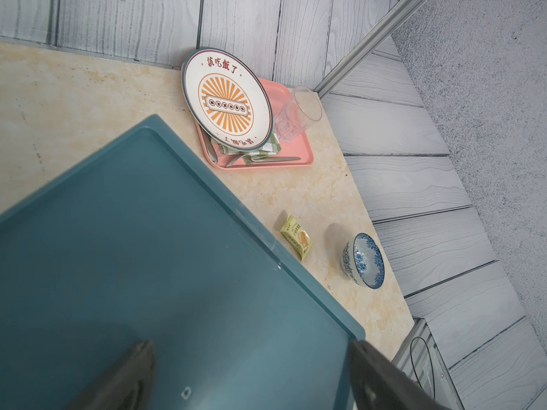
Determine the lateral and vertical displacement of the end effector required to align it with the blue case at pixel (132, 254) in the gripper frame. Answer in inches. 2.2 in to the left, then 0.8 in up
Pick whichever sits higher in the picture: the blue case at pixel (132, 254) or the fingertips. The blue case at pixel (132, 254)
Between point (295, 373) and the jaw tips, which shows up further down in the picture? Point (295, 373)
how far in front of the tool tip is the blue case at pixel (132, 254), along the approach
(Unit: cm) About 3.1 cm
